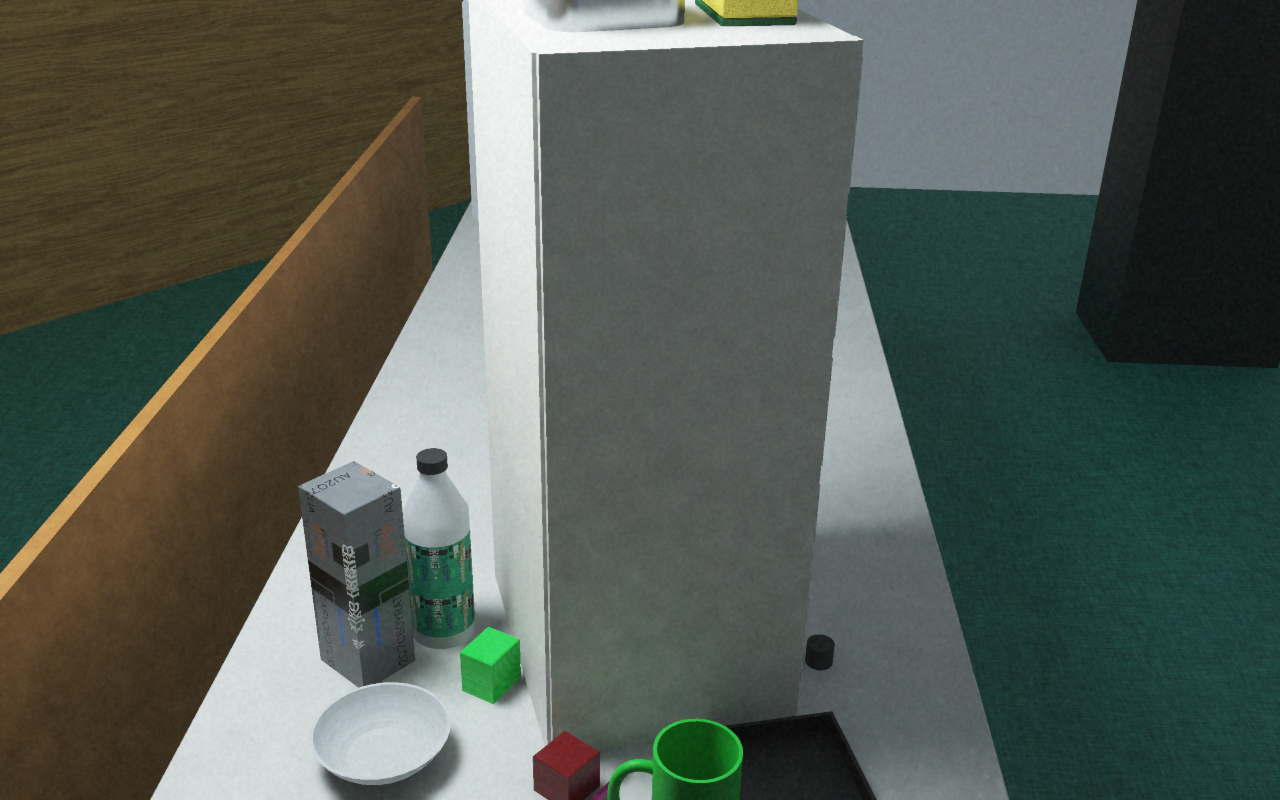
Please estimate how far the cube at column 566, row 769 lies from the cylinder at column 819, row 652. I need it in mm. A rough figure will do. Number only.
308
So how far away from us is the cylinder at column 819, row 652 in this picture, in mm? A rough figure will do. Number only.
1251
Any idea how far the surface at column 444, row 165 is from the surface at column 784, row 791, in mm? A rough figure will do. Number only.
4417
